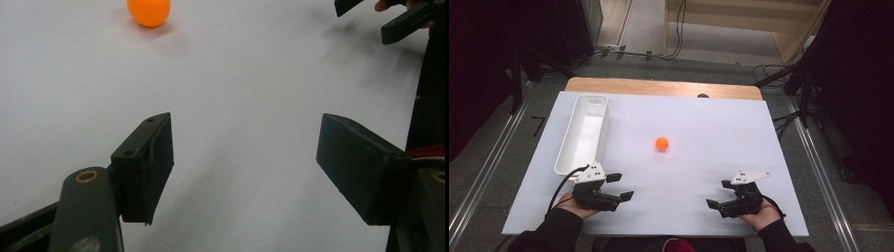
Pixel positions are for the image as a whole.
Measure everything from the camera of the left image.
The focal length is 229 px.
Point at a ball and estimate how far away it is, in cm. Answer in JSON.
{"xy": [149, 11], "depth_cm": 21.0}
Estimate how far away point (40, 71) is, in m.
0.174
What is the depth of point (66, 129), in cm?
15.3
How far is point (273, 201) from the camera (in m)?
0.152
